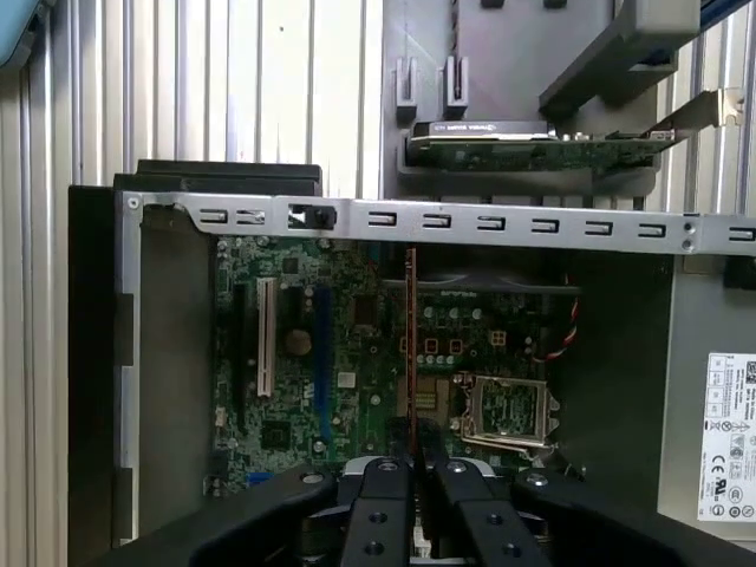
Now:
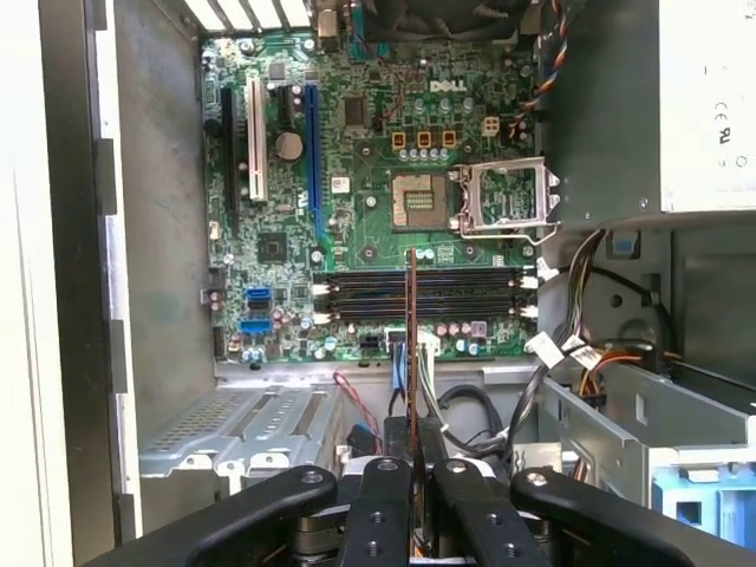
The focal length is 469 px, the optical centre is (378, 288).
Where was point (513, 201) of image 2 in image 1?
[513, 406]
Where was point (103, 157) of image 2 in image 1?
[121, 484]
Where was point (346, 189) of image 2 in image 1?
[352, 384]
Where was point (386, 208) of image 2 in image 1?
[390, 404]
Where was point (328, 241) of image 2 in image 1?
[332, 433]
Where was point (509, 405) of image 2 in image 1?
out of view
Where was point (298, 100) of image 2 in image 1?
[309, 302]
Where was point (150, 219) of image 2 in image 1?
[160, 451]
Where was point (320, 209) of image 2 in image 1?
[325, 402]
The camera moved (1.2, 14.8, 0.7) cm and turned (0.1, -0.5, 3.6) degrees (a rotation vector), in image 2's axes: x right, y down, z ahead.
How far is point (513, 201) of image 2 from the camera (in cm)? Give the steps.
In image 1: (513, 406)
Lens distortion: small
With the camera's turn undone = (513, 406) rotated by (-0.1, 0.5, -3.6) degrees = (525, 398)
Parallax in y = 398 − 201 = 197 px
Pixels from centre = 398 − 288 = 110 px
Depth = (focal length × move down − pixels from centre × move ahead) / parallax = (469 × 14.8 − 110 × 0.7) / 197 = (6941.2 − 77) / 197 = 6864.2 / 197 = 34.8 cm
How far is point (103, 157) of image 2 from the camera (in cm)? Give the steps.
In image 1: (121, 484)
Lens distortion: small
With the camera's turn undone = (121, 484) rotated by (-0.1, 0.5, -3.6) degrees = (139, 500)
Parallax in y = 500 − 157 = 343 px
Pixels from centre = 500 − 288 = 212 px
Depth = (focal length × move down − pixels from centre × move ahead) / parallax = (469 × 14.8 − 212 × 0.7) / 343 = (6941.2 − 148.4) / 343 = 6792.8 / 343 = 19.8 cm
